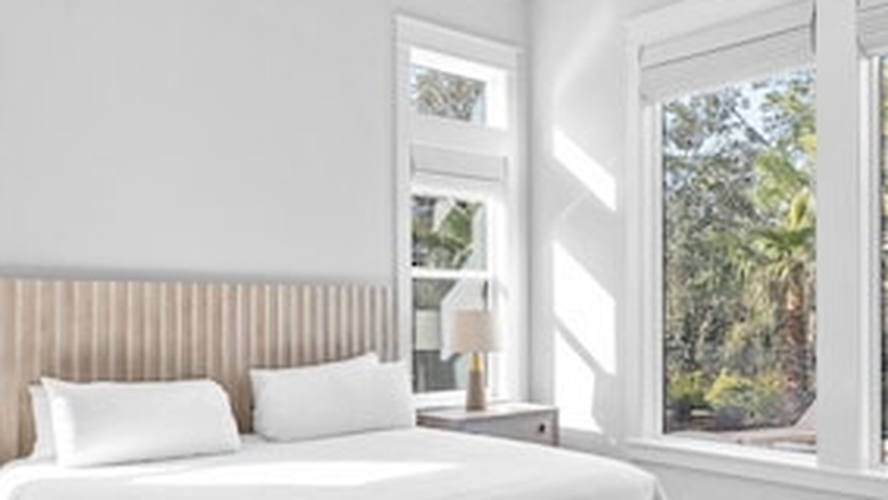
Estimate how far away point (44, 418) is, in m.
3.332
